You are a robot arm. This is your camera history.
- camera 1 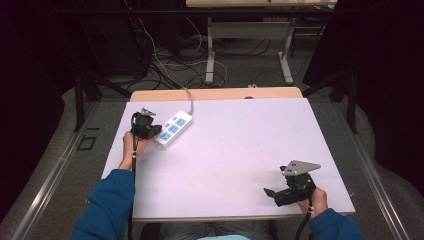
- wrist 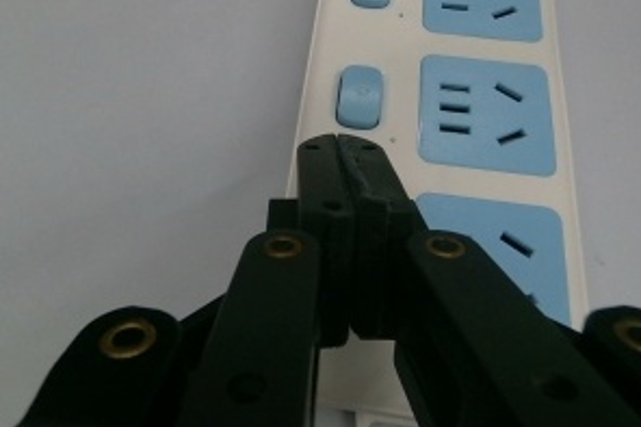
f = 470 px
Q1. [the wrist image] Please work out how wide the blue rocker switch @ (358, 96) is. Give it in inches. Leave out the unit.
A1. 0.4

